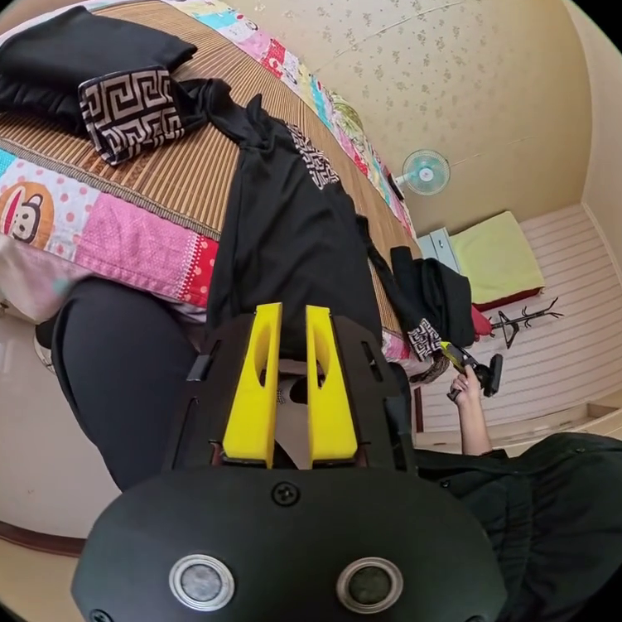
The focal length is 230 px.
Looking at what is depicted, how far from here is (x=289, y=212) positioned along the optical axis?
0.495m

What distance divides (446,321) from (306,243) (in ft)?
2.572

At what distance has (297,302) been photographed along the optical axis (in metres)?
0.439

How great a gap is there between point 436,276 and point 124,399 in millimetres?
1152

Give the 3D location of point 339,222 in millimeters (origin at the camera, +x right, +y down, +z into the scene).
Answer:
(94, -281, 712)

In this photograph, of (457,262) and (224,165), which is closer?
(224,165)

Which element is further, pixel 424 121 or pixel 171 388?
pixel 424 121

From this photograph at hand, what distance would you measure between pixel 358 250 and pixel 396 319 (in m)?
0.351

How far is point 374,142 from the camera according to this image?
2013 mm

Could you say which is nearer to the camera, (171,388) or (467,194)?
(171,388)

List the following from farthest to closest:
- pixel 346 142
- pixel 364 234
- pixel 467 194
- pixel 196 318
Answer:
pixel 467 194
pixel 346 142
pixel 364 234
pixel 196 318

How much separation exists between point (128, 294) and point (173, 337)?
0.084 metres

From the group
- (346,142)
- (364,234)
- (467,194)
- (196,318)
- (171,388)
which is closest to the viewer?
(171,388)

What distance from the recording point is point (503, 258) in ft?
8.818

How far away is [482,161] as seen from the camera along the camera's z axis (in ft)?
6.839

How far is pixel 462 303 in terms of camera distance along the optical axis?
3.278 feet

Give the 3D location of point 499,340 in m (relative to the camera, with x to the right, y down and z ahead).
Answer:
(2.795, 0.428, 2.811)

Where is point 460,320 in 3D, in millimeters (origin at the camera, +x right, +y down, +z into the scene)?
(698, 40, 970)

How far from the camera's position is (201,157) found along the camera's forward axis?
1.140 feet

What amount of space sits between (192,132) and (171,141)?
0.071 m

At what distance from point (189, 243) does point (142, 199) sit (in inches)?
3.68

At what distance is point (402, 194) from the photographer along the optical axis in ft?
7.093

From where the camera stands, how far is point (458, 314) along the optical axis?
97.0cm
